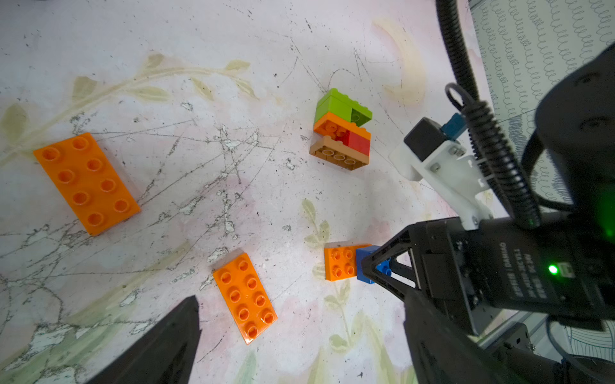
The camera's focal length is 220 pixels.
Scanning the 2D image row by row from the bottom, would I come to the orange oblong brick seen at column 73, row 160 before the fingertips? No.
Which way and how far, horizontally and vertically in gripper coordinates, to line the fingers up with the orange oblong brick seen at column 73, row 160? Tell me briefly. Shift 16.1 cm to the left and 3.5 cm up.
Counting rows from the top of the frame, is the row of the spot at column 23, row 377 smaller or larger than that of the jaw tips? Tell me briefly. The row number is larger for the spot at column 23, row 377.
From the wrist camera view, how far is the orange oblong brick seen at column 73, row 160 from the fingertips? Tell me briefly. About 18.3 cm.
